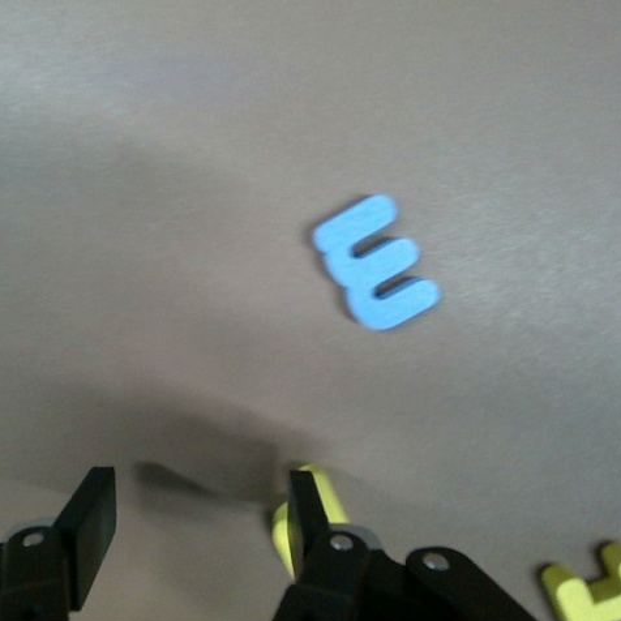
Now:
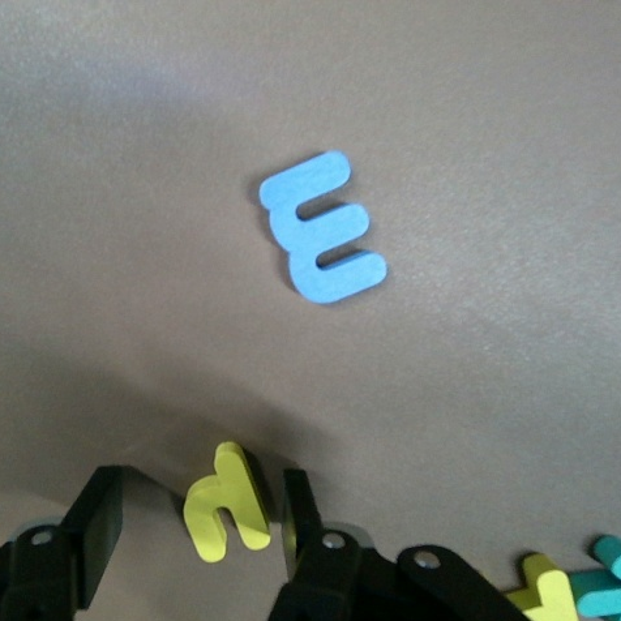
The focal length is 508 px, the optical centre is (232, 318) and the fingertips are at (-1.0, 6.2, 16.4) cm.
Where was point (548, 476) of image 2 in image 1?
[614, 465]
